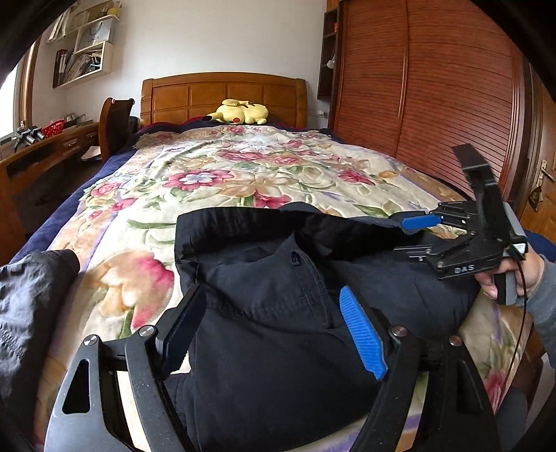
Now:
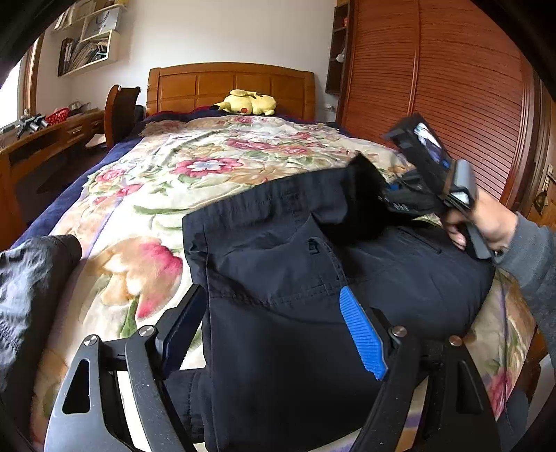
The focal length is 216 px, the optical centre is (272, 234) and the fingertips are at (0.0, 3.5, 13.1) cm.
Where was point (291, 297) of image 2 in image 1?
[274, 307]
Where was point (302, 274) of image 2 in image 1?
[286, 285]
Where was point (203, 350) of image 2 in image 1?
[189, 357]
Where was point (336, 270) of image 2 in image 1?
[316, 281]
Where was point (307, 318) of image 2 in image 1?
[286, 329]
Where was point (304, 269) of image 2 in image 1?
[288, 281]
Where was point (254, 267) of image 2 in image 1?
[240, 279]
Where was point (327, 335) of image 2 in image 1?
[307, 343]
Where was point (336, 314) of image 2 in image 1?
[318, 324]
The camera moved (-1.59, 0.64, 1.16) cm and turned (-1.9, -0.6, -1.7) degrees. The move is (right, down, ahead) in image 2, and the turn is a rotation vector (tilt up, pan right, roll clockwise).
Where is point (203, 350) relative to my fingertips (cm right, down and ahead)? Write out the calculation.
Same point in image 1: (189, 357)
Lens distortion: too large to triangulate
Estimated depth ≈ 16.2 cm
Right of the camera ≈ -6.1 cm
Down from the camera ≈ 10.2 cm
From the fingertips = (right, down, depth) − fingertips = (-6.1, 10.2, 16.2) − (0.0, 3.5, 13.1) = (-6.1, 6.7, 3.1) cm
If I closed now, would that point be between the fingertips? no
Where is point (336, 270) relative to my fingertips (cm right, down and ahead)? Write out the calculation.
Same point in image 1: (316, 281)
Lens distortion: too large to triangulate
Estimated depth ≈ 18.2 cm
Right of the camera ≈ 5.6 cm
Down from the camera ≈ 3.1 cm
From the fingertips = (right, down, depth) − fingertips = (5.6, 3.1, 18.2) − (0.0, 3.5, 13.1) = (5.6, -0.4, 5.1) cm
If I closed now, would that point be between the fingertips? no
